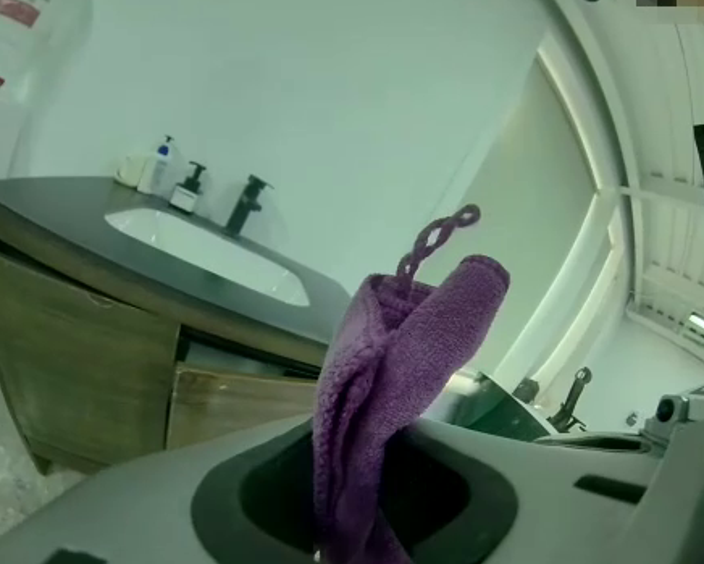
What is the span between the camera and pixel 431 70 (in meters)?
0.752

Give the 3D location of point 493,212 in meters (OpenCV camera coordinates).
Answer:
(0.819, -0.405, 1.295)

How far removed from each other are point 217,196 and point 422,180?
2.425 ft

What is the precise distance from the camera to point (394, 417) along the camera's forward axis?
7.6 centimetres

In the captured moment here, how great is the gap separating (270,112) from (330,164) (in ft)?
0.818

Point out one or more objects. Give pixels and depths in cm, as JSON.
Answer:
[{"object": "purple cloth", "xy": [401, 362], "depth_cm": 7.9}]

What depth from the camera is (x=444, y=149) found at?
2.928ft

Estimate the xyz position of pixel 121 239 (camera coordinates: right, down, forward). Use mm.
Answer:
(-368, -71, 299)

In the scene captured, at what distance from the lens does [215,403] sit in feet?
1.149

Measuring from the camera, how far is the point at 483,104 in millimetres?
879

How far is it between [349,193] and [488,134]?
73.1 cm

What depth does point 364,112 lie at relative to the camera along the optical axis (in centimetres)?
73.7

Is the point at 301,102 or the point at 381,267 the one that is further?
the point at 381,267

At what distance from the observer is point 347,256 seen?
0.912 metres

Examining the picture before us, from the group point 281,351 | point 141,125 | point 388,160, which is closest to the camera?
point 281,351

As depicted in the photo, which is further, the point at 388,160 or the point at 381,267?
the point at 381,267

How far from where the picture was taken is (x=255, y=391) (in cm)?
38.3

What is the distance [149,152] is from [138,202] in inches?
7.14
